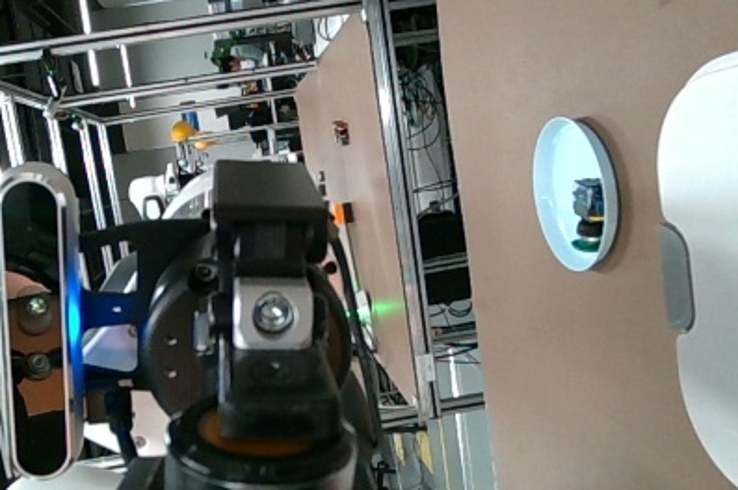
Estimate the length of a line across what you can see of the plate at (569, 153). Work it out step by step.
Real span ≈ 17.3 cm
Edge pixels: (576, 121), (576, 270)
Span in the image = 270 - 121 = 149 px
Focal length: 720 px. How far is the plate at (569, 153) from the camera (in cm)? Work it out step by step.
Depth = focal length · real span / span in the image = 720 · 17.3 / 149 = 83.6 cm
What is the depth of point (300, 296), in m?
0.153
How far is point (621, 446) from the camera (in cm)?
84.3
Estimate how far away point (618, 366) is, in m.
0.823
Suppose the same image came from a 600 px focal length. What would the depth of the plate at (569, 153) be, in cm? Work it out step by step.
Depth = focal length · real span / span in the image = 600 · 17.3 / 149 = 69.7 cm
